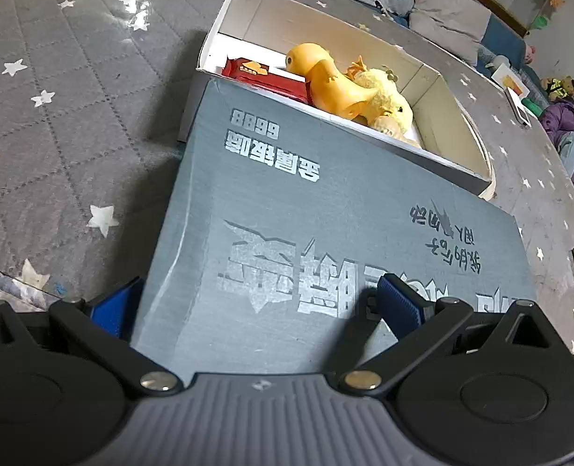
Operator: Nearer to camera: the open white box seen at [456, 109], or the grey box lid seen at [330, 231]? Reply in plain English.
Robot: Of the open white box seen at [456, 109] and the grey box lid seen at [330, 231], the camera is closer to the grey box lid.
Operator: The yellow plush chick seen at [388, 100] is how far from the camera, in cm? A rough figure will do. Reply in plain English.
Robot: The yellow plush chick seen at [388, 100] has a depth from the camera of 31 cm.
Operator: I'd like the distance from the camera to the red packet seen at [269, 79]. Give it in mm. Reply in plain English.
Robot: The red packet seen at [269, 79] sits 283 mm from the camera.
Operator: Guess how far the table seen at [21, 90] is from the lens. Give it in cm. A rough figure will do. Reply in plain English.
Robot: From the lens, the table seen at [21, 90] is about 21 cm away.
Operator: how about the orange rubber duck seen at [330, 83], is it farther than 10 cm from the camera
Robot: yes
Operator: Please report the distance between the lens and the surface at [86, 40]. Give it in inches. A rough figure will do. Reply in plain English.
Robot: The surface at [86, 40] appears at a camera distance of 10 in.
